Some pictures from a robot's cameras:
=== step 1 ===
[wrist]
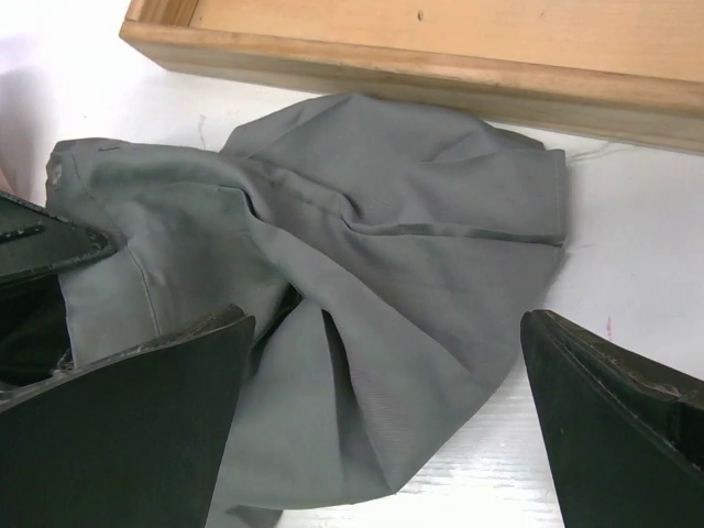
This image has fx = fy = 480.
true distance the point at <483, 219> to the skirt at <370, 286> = 0.08 m
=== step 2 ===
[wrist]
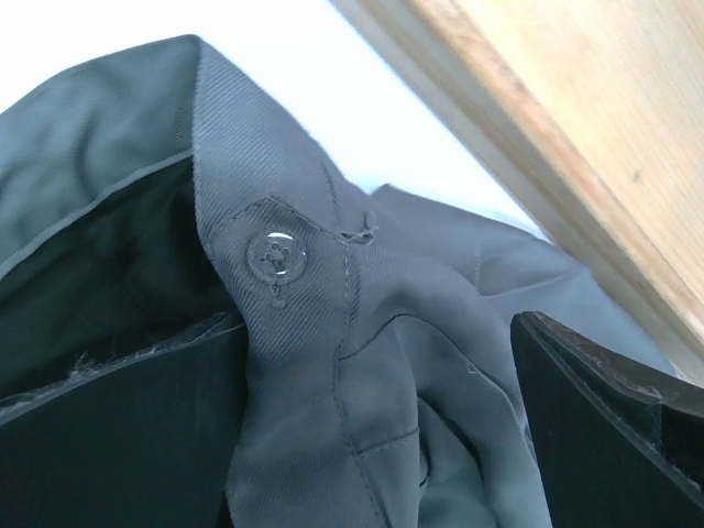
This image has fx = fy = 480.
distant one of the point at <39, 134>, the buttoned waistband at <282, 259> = the point at <39, 134>
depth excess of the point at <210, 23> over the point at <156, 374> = 0.11 m
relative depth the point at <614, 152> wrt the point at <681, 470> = 0.21 m
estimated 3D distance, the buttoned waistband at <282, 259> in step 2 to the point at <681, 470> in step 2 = 0.09 m
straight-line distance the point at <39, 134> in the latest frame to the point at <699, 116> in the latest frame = 0.36 m
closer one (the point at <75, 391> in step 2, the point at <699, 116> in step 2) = the point at <75, 391> in step 2
